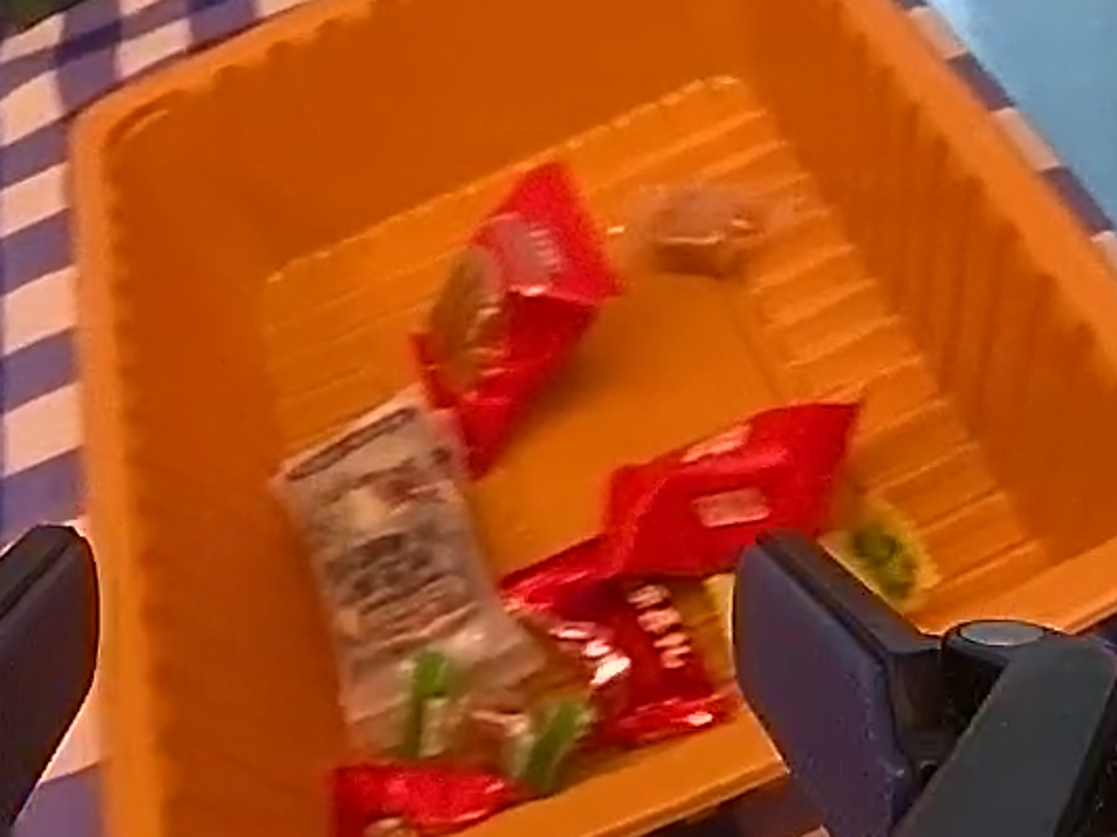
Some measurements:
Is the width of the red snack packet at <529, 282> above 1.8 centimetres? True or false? true
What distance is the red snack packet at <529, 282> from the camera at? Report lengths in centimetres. 36.9 centimetres.
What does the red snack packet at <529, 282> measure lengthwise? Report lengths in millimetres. Roughly 61 millimetres.
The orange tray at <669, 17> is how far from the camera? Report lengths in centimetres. Estimated at 45.0 centimetres.
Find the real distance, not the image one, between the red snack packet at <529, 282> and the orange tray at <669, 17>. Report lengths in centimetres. Approximately 11.8 centimetres.
